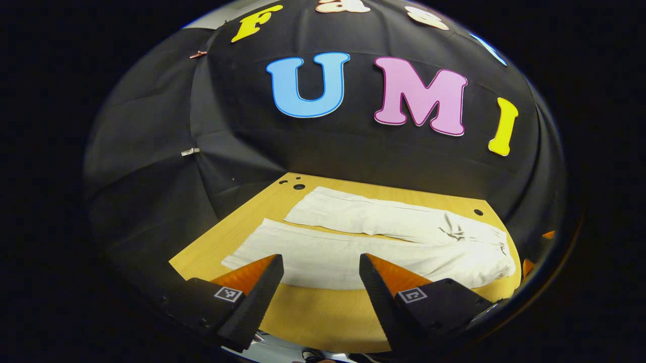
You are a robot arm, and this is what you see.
<question>From this vantage point, how far off is the cream trousers at (383, 219) in millimetres? Leave out the unit.</question>
<answer>496</answer>
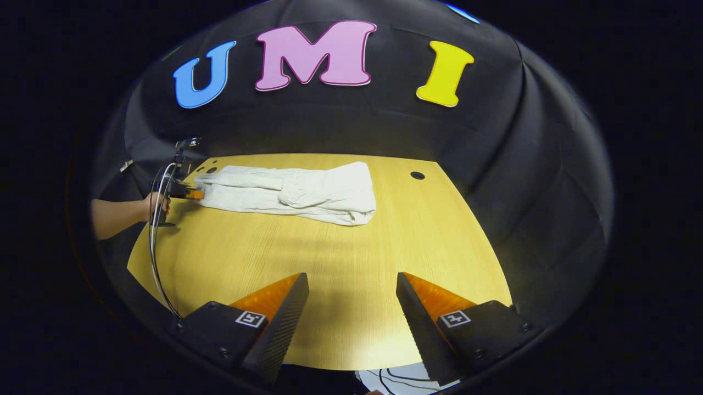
<question>From this vantage point, how far off is the wooden table at (341, 263) in millimetres? Leave out the unit.</question>
<answer>345</answer>
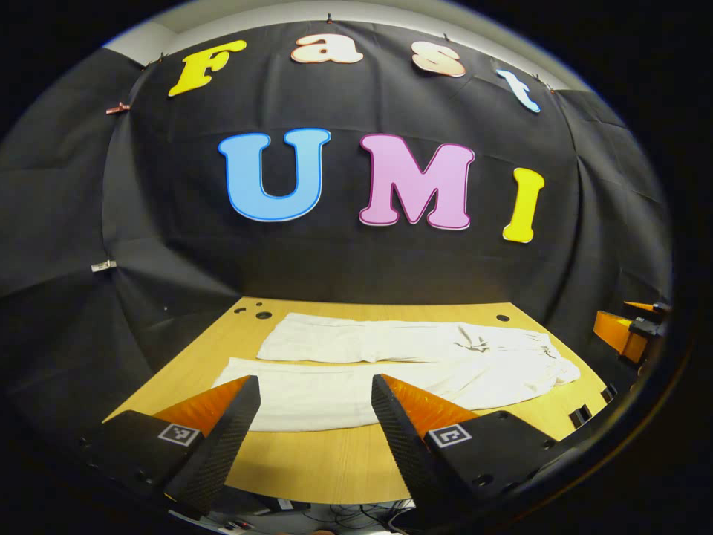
<question>From this vantage point, how far off is the surface at (416, 180) in millimetres? Leave out the unit.</question>
<answer>622</answer>
